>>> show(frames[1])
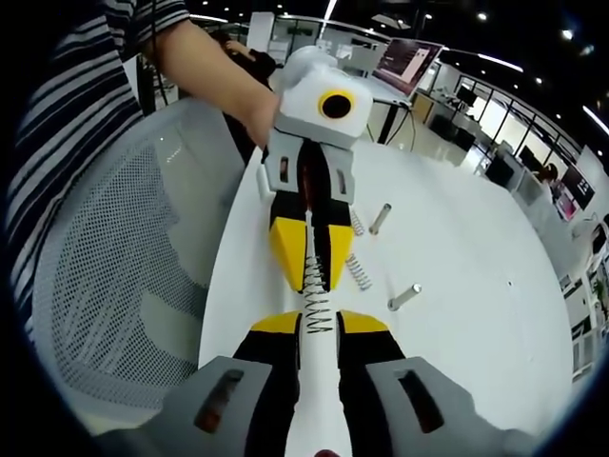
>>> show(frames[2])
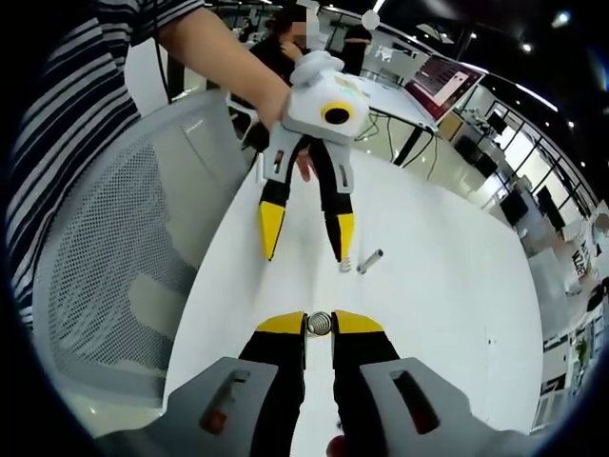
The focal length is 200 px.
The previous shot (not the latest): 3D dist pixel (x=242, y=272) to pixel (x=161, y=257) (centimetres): 11.2
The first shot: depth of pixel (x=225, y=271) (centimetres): 22.9
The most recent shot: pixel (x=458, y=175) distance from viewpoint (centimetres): 276.4
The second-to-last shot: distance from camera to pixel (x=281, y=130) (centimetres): 15.8
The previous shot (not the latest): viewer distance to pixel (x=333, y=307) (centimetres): 22.2
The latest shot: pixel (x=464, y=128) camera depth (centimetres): 320.4
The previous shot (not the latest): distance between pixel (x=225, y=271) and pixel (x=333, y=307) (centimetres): 13.9
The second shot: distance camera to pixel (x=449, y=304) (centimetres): 30.2
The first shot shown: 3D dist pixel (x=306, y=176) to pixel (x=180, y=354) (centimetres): 25.5
